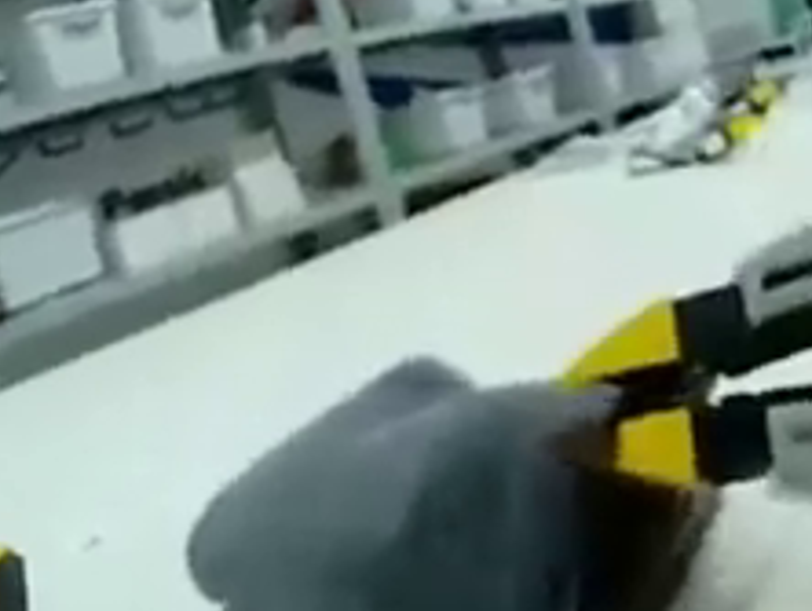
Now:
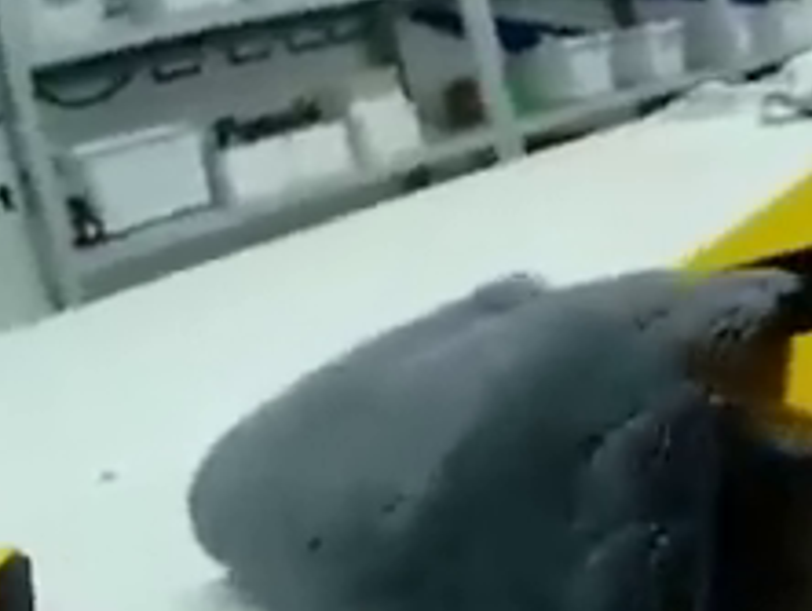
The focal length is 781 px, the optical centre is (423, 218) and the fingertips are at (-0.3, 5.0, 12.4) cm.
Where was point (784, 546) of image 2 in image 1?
[646, 541]
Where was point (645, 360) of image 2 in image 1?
[549, 442]
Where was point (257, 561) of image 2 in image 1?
[257, 595]
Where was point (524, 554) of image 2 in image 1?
[475, 567]
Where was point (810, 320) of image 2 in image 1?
[637, 409]
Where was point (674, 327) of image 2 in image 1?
[552, 419]
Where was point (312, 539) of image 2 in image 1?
[317, 573]
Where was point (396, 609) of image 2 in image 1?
out of view
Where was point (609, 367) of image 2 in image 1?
[526, 448]
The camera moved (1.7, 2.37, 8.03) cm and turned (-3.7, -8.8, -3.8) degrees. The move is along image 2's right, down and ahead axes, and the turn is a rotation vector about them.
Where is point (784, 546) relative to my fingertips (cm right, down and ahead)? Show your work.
Match in image 1: (646, 541)
Lens distortion: too large to triangulate
Depth: about 15.0 cm
Right of the camera: about 8.1 cm
Down from the camera: about 7.4 cm
From the fingertips = (right, down, depth) - fingertips = (8.1, 7.4, 15.0) - (-0.3, 5.0, 12.4) = (8.4, 2.4, 2.6) cm
Between the fingers? no
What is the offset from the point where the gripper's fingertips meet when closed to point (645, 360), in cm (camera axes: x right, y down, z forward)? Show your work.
Match in image 1: (549, 442)
Lens distortion: too large to triangulate
Depth: about 13.0 cm
Right of the camera: about 3.9 cm
Down from the camera: about 2.5 cm
From the fingertips = (right, down, depth) - fingertips = (3.9, 2.5, 13.0) - (-0.3, 5.0, 12.4) = (4.2, -2.5, 0.6) cm
Between the fingers? no
